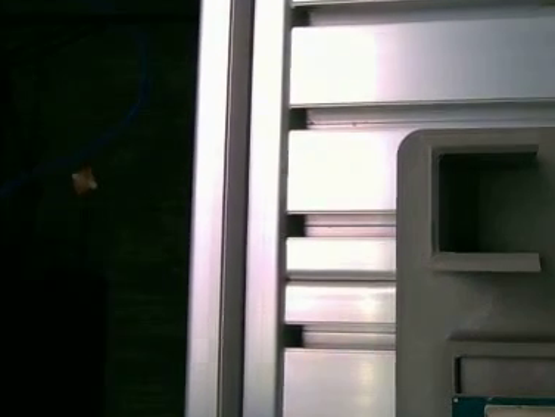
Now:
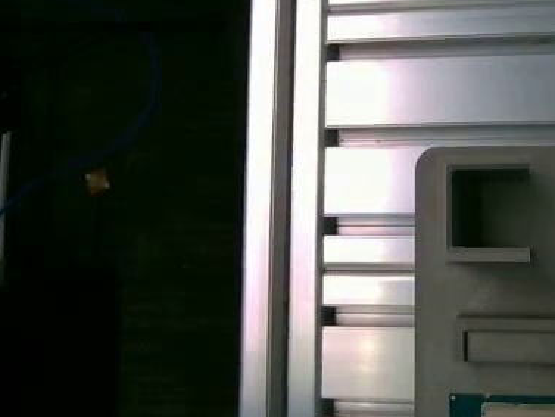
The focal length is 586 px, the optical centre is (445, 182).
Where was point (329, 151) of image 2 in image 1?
[293, 134]
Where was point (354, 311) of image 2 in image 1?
[322, 330]
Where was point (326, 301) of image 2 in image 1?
[289, 317]
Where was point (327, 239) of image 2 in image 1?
[291, 241]
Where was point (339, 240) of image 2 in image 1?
[305, 243]
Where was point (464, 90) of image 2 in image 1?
[457, 61]
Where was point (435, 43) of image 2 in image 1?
[422, 5]
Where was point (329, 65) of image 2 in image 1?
[294, 31]
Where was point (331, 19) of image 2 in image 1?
out of view
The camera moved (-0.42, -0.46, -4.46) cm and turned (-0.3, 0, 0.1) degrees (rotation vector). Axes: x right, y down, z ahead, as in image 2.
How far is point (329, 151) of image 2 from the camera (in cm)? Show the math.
Match in image 1: (293, 134)
Lens distortion: small
Corrected for the turn = (293, 134) rotated by (0.3, 0, -0.1) degrees = (293, 131)
Shift in x = 293 - 329 = -36 px
Pixels from centre = 293 - 445 = -152 px
Depth = (focal length * move right - pixels from centre * move ahead) / shift = (586 * (-0.42) - (-152) * (-4.46)) / (-36) = (-246.12 - 677.92) / (-36) = -924.04 / (-36) = 25.7 cm
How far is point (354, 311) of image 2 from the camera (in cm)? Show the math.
Match in image 1: (322, 330)
Lens distortion: small
Corrected for the turn = (322, 330) rotated by (0.3, 0, -0.1) degrees = (322, 327)
Shift in x = 322 - 354 = -32 px
Pixels from centre = 322 - 445 = -123 px
Depth = (focal length * move right - pixels from centre * move ahead) / shift = (586 * (-0.42) - (-123) * (-4.46)) / (-32) = (-246.12 - 548.58) / (-32) = -794.7 / (-32) = 24.8 cm
